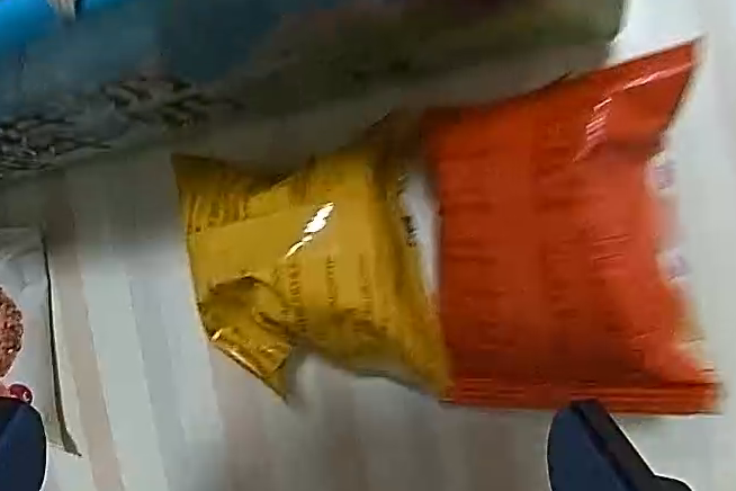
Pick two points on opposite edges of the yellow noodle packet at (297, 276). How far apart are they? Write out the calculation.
Real span: about 6.8 cm
Edge pixels: (196, 293), (416, 257)
Span in pixels = sqrt((416 - 196)^2 + (293 - 257)^2) = 223 px
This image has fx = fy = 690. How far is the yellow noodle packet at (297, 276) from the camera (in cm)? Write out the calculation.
Distance from the camera = focal length * real span / span in pixels = 690 * 6.8 / 223 = 21.0 cm
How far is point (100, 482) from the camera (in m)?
0.257
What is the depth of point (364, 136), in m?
0.206
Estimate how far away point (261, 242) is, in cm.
20.3
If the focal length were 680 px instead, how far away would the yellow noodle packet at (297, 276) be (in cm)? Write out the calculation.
Distance from the camera = focal length * real span / span in pixels = 680 * 6.8 / 223 = 20.7 cm
